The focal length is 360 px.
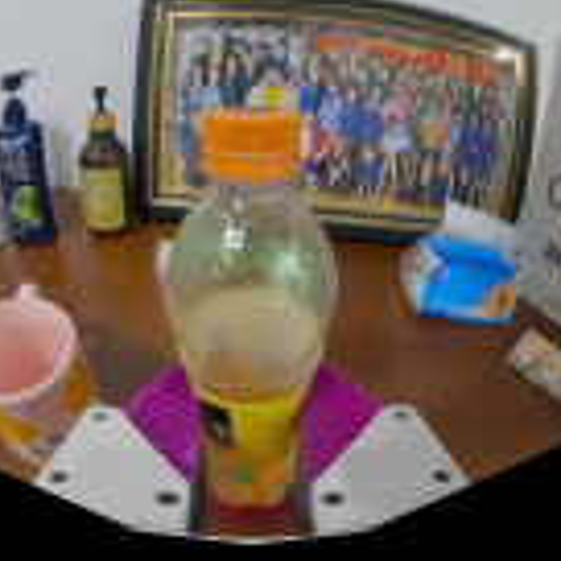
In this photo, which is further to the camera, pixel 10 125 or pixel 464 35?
pixel 464 35

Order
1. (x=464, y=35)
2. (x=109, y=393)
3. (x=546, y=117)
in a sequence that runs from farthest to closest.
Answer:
(x=464, y=35)
(x=546, y=117)
(x=109, y=393)

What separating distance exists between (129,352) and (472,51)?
0.589 m

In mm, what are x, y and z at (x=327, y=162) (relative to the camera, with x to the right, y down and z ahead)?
(67, -160, 477)

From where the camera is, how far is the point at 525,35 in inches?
16.31

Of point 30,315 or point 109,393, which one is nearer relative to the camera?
point 30,315

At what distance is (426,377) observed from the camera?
315mm

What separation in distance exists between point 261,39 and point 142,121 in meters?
0.207

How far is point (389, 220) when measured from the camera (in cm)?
50.3

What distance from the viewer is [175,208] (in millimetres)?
506

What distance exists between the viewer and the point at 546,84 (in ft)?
1.490

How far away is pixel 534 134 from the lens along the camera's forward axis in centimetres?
42.7

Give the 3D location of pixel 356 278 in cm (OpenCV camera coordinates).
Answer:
(9.6, -0.1, 45.0)

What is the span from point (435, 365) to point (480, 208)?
30.2 centimetres

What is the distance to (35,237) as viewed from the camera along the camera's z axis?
41.7 cm

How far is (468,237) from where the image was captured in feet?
1.158

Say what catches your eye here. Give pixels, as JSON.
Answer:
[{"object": "clear plastic bottle", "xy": [245, 274]}]

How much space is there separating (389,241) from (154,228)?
0.346m
